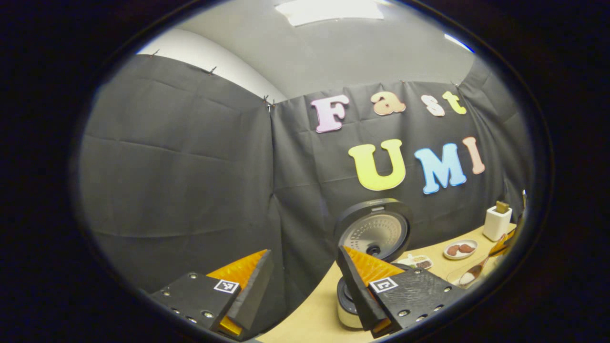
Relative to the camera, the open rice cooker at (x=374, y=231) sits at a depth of 14.4 inches.
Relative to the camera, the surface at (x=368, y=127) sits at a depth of 37.1 inches.
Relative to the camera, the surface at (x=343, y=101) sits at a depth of 41.2 inches.
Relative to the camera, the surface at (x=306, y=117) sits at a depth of 44.5 inches.
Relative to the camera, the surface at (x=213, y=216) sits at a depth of 23.7 inches.
